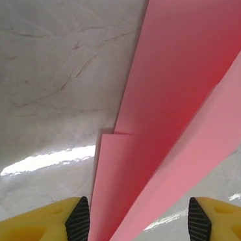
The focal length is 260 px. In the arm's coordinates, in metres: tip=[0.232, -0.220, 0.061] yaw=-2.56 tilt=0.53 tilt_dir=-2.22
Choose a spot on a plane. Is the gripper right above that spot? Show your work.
Plane: at (191, 87)
Where the gripper would land: (94, 160)
Gap right in the image ≈ 0.058 m
Gap up in the image ≈ 0.034 m
Image right, in the arm's axes = (cos(yaw), sin(yaw)) = (cos(-2.56), sin(-2.56)) = (-0.836, -0.549)
Image up, in the arm's axes = (-sin(yaw), cos(yaw)) = (0.549, -0.836)
Move = gap right · image right + gap up · image up = 0.058 · (-0.836, -0.549) + 0.034 · (0.549, -0.836) = (-0.030, -0.060) m
Goal = tip + move = (0.232, -0.220) + (-0.030, -0.060) = (0.202, -0.280) m
Distance to move = √((-0.030)² + (-0.060)²) = 0.067 m
Lined up (within 0.02 m)? 0.067 ≥ 0.02, so no
